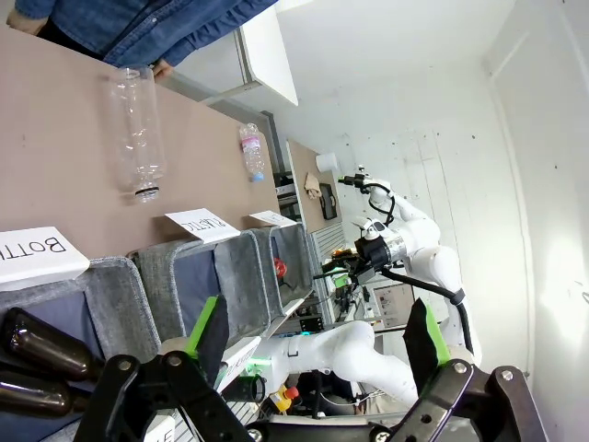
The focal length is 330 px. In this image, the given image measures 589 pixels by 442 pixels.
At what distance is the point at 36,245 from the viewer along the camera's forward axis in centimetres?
29.6

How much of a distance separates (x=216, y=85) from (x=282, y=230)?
5.812ft

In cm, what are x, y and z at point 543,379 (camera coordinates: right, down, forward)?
(239.5, 148.2, 232.4)

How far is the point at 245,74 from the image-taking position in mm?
1184

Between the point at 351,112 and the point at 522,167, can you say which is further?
the point at 351,112

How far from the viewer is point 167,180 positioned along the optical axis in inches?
24.55

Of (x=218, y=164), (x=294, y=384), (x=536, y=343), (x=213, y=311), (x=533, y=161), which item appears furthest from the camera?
(x=536, y=343)

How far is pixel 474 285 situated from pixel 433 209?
2.655 feet

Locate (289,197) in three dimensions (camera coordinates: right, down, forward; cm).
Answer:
(-3.2, -17.9, 211.9)

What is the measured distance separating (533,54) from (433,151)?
4.170 feet

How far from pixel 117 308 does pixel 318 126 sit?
9.676 feet

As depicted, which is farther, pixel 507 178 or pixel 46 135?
pixel 507 178

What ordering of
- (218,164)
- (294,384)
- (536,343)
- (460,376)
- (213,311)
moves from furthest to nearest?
(536,343) > (294,384) > (218,164) > (213,311) > (460,376)

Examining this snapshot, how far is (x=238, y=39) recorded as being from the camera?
1164 millimetres

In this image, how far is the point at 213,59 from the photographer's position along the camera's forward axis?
2015 millimetres

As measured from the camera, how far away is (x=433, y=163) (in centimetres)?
279.0

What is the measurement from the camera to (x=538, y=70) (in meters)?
1.78

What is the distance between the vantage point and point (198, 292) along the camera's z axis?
0.64 m

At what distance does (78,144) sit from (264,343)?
2.613 feet

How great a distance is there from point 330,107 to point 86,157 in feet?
9.47

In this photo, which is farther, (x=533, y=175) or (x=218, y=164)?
(x=533, y=175)

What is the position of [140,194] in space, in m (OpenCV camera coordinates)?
(-0.263, -0.053, 0.527)

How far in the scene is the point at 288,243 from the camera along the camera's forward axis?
105.1 cm
